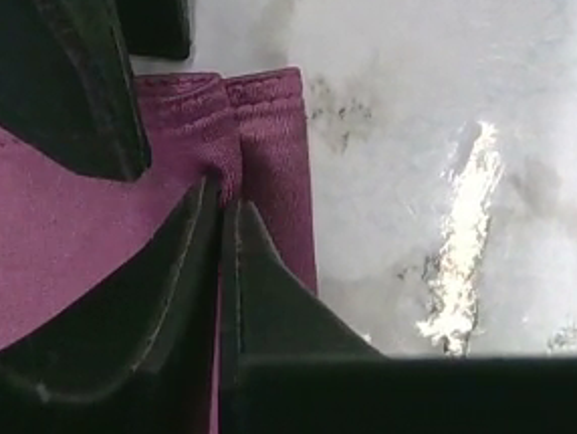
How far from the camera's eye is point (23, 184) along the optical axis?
0.16m

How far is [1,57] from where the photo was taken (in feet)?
0.38

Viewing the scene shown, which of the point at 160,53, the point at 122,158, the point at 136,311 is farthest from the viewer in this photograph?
the point at 160,53

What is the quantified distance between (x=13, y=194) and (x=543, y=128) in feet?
0.37

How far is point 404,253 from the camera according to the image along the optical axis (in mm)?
173

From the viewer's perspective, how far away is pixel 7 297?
16.9 cm

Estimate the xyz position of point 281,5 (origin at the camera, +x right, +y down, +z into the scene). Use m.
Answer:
(-0.001, -0.044, 0.160)

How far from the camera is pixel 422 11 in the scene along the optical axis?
0.527 feet

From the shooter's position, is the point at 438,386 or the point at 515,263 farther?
the point at 515,263

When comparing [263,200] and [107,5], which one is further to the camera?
[263,200]

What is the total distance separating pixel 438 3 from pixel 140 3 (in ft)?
0.20

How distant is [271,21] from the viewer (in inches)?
6.32

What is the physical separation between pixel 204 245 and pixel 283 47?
0.06m

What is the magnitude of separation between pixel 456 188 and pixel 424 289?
2.3 centimetres

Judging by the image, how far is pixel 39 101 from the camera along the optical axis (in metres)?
0.12

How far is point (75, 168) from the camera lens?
13.5 centimetres

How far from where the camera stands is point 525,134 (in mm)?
167

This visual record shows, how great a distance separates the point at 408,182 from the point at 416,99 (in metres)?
0.02

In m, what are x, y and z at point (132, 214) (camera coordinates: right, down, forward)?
(-0.033, -0.001, 0.165)

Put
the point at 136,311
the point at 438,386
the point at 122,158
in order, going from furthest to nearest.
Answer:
1. the point at 122,158
2. the point at 136,311
3. the point at 438,386

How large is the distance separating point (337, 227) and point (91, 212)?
5.2 cm

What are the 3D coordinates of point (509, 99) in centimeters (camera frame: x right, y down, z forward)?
(4.6, -2.5, 16.5)

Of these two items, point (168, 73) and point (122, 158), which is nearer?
point (122, 158)
